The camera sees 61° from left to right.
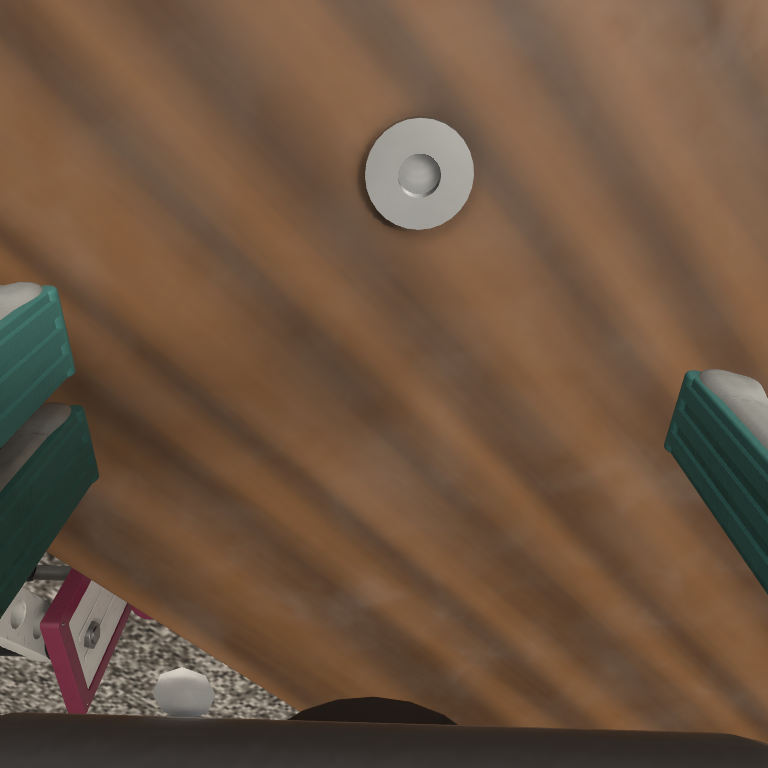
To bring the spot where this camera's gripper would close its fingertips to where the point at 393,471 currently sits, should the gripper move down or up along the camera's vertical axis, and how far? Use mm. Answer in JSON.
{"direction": "down", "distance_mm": 40}

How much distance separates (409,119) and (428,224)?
3.8cm

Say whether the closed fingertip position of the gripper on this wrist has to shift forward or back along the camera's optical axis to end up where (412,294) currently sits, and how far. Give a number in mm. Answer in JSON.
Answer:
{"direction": "forward", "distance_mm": 136}

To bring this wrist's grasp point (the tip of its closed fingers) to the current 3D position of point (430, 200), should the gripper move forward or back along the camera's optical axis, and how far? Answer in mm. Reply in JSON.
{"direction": "forward", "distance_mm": 111}

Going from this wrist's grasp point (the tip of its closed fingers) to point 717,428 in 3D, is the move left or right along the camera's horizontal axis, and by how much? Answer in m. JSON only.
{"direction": "right", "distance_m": 0.060}

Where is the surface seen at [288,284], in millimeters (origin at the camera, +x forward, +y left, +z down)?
(267, 39, -41)

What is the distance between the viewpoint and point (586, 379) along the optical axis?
288mm

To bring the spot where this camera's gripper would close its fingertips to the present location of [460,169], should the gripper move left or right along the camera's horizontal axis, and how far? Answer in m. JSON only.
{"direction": "right", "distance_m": 0.029}

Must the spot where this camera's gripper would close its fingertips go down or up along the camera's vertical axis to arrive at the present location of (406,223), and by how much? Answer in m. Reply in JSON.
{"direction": "up", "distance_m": 0.064}

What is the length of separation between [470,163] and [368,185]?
0.038 meters

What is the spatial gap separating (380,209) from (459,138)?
0.038 m

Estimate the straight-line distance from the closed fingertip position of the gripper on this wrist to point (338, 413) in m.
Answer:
0.167

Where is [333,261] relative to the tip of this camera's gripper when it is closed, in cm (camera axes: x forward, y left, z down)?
(12.9, 1.9, -5.2)

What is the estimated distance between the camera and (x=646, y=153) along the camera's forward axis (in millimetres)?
240

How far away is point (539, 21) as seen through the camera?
0.721ft

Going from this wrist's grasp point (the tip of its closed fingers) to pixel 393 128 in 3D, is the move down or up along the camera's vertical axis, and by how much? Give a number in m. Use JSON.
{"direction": "up", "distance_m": 0.094}

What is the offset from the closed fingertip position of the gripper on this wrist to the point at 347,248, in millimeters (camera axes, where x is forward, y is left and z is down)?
(127, 13, -57)

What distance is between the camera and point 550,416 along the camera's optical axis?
0.976 ft

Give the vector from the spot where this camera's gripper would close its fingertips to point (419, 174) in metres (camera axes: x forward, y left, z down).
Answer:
(0.112, -0.014, -0.082)

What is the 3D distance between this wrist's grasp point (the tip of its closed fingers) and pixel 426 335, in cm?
14.8
